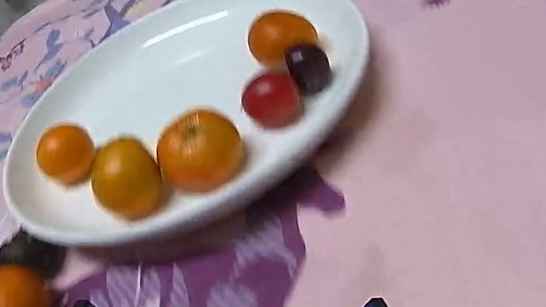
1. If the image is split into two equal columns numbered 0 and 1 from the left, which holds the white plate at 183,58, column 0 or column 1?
column 0
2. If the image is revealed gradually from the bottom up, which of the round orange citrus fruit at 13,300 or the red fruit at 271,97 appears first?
the round orange citrus fruit
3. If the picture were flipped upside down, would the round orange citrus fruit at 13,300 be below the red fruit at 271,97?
no
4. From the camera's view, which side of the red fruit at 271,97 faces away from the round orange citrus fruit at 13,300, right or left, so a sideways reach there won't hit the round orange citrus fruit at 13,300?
right
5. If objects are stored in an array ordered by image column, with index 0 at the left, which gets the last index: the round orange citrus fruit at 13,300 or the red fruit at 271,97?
the red fruit
